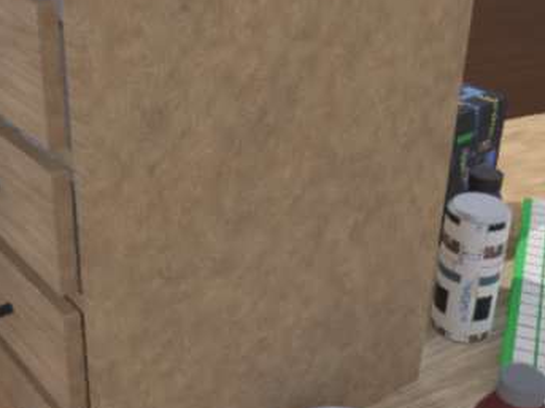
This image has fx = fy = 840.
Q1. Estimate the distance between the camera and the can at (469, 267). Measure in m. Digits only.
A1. 0.777

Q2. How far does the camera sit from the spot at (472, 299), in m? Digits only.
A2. 0.791

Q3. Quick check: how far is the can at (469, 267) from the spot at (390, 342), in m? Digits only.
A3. 0.113

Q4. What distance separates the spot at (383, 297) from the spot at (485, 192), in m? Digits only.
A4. 0.195

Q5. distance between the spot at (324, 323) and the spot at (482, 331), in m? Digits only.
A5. 0.225

